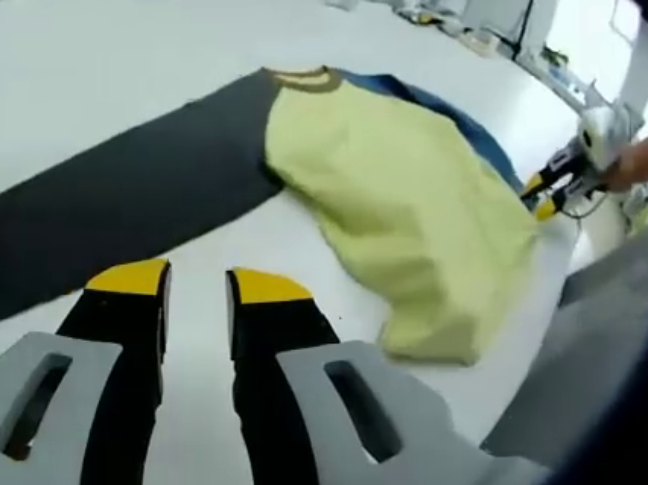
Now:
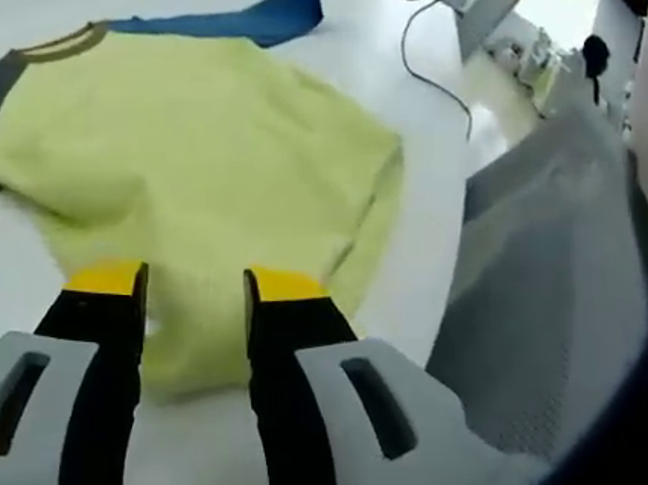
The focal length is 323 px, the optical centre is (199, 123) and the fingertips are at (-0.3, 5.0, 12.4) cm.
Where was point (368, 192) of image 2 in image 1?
[512, 259]
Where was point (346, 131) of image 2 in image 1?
[506, 213]
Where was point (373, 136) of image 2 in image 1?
[522, 221]
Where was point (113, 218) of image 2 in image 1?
[380, 233]
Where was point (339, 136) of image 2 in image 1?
[502, 215]
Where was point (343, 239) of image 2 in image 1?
[495, 287]
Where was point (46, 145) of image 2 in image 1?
[333, 162]
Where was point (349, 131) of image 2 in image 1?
[508, 213]
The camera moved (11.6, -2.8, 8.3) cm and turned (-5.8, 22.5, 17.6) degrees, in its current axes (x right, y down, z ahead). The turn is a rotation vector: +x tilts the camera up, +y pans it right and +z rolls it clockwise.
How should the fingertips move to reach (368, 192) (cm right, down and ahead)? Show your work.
In image 1: (512, 259)
Lens distortion: too large to triangulate
Depth by eye ≈ 21.9 cm
Right of the camera ≈ 13.0 cm
Down from the camera ≈ 5.3 cm
Offset = (right, down, depth) - fingertips = (13.0, 5.3, 21.9) - (-0.3, 5.0, 12.4) = (13.3, 0.3, 9.5) cm
Would closing now pinch that exact spot? no
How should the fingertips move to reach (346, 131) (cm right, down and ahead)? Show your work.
In image 1: (506, 213)
Lens distortion: too large to triangulate
Depth by eye ≈ 27.4 cm
Right of the camera ≈ 13.4 cm
Down from the camera ≈ 0.8 cm
Offset = (right, down, depth) - fingertips = (13.4, 0.8, 27.4) - (-0.3, 5.0, 12.4) = (13.7, -4.2, 15.0) cm
Would closing now pinch that exact spot? no
